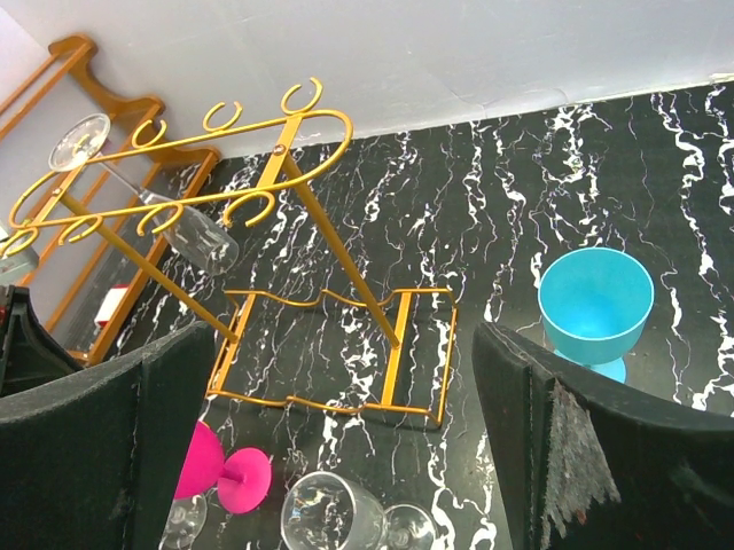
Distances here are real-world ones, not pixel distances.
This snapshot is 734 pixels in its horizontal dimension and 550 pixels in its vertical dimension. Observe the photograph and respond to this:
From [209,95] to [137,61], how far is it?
5.30 inches

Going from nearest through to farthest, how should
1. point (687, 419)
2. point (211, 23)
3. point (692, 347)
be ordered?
point (687, 419), point (692, 347), point (211, 23)

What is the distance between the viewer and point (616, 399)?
0.264ft

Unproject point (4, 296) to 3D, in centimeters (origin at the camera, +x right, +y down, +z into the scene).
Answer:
(-35.2, 1.6, 43.2)

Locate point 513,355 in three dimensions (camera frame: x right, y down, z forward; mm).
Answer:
(37, 19, 113)

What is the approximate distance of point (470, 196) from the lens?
0.659 metres

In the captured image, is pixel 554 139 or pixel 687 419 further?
pixel 554 139

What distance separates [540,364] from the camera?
0.334 ft

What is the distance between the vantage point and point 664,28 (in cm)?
59.4

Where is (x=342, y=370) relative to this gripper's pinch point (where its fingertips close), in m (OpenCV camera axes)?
(-0.025, 0.100, 0.429)

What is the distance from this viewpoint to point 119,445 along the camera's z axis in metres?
0.090

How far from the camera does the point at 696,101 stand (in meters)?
0.610

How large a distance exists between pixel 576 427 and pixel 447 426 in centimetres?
43.8

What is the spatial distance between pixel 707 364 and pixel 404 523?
0.341 m

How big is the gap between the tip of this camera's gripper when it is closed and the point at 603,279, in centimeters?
32.1

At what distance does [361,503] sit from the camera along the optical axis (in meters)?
0.301

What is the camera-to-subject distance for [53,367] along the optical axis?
1.549ft

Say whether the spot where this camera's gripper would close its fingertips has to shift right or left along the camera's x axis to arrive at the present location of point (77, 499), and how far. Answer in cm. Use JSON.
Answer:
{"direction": "left", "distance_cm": 4.1}

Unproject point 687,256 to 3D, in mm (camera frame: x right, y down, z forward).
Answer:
(361, -26, 503)

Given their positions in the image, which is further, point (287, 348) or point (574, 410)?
point (287, 348)

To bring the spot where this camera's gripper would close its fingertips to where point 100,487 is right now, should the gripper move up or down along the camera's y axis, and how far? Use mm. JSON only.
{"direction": "down", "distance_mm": 22}

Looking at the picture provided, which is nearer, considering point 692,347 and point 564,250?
point 692,347

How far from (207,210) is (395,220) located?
1.304 ft

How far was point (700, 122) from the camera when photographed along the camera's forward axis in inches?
23.29

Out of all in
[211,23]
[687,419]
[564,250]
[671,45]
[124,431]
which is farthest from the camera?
[211,23]

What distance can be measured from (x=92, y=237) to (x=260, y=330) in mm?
474

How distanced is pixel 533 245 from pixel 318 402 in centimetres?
33.9
